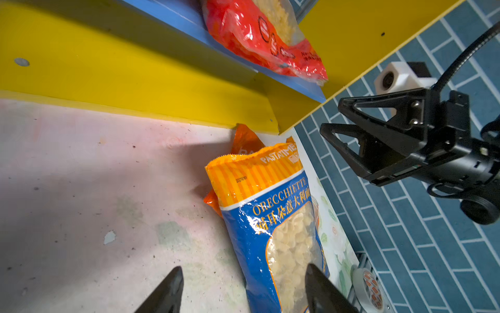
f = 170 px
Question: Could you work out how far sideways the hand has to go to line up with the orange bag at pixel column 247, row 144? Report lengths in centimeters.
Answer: Right by 1 cm

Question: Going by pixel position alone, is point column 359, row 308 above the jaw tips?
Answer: No

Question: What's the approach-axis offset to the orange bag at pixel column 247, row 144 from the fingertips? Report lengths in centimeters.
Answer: Approx. 25 cm

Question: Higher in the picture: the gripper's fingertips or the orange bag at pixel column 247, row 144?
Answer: The orange bag at pixel column 247, row 144

